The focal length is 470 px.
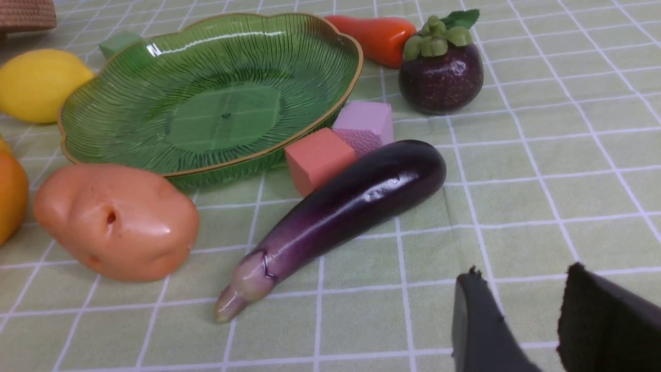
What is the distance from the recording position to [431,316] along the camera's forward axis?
0.248 m

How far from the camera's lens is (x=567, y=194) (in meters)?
0.297

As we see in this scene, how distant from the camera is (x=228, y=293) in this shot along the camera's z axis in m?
0.257

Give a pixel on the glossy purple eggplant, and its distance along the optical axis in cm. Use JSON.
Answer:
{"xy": [341, 212], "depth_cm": 26.7}

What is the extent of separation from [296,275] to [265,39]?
27.5cm

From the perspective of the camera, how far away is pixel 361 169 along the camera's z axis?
0.924ft

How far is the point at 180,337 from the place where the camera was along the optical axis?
0.852 feet

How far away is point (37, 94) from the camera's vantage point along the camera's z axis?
416 millimetres

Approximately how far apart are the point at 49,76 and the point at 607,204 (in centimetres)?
45.3

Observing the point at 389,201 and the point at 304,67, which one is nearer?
the point at 389,201

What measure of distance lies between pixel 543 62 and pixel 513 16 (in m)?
0.098

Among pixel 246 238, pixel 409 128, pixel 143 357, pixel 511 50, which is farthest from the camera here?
pixel 511 50

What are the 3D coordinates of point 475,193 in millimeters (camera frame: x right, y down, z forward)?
(89, -1, 308)

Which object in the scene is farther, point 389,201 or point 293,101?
point 293,101

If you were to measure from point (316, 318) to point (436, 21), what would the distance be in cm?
22.9

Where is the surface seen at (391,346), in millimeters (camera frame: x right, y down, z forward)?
(26, 77, 239)

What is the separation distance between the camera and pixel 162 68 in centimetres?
45.4

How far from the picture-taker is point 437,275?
0.265 metres
